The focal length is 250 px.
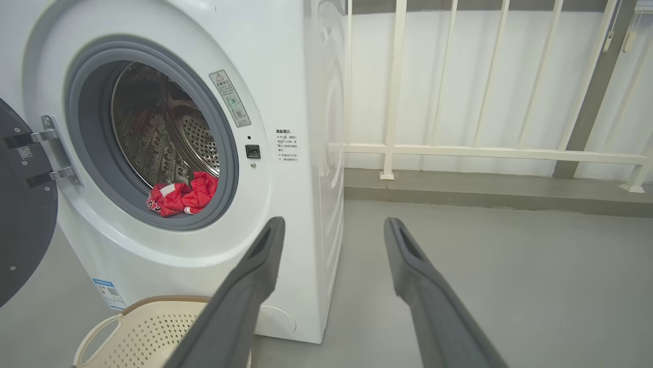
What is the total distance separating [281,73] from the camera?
322 millimetres

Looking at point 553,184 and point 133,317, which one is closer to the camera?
point 133,317

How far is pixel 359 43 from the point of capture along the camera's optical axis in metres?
1.20

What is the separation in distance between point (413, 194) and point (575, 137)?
864mm

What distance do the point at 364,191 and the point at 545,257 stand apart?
2.437 ft

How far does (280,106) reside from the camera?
0.34 m

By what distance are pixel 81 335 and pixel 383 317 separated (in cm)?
80.0

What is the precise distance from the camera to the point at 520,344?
1.890 ft

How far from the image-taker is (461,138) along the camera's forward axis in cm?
126.9

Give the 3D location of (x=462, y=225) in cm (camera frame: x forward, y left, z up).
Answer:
(103.9, -57.9, -9.1)

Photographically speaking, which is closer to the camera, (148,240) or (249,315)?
(249,315)

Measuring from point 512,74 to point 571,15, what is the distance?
332mm

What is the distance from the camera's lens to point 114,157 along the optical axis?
1.704 ft

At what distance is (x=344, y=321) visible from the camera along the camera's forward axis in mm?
654

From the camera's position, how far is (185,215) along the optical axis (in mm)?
522

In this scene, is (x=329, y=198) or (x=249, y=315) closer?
(x=249, y=315)

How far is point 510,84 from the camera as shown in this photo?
112.2 centimetres

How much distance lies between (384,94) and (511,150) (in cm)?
66.7

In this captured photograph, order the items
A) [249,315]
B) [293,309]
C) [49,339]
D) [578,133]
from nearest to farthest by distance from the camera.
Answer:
[249,315], [293,309], [49,339], [578,133]

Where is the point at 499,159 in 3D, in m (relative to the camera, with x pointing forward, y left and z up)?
(1.319, -0.938, 0.239)

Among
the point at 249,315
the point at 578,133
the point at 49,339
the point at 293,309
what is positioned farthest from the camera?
the point at 578,133

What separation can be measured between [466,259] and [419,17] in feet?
3.50

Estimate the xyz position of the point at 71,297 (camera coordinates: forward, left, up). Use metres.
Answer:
(0.743, 0.787, -0.292)
